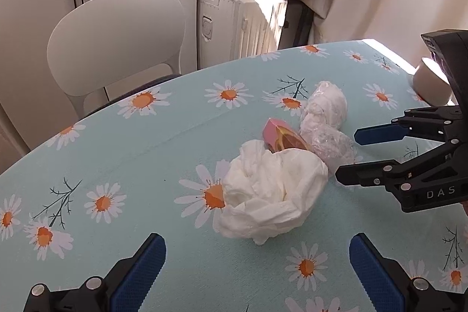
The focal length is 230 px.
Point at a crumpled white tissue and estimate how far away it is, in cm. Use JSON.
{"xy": [272, 193], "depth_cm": 12.8}
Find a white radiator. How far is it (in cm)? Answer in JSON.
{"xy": [245, 21], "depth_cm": 75.2}
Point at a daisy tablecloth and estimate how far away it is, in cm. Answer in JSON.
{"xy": [182, 257], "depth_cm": 15.4}
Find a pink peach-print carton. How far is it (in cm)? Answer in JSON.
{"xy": [282, 139], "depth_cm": 19.4}
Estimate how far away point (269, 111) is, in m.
0.25
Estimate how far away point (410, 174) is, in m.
0.13
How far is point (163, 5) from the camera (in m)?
0.46
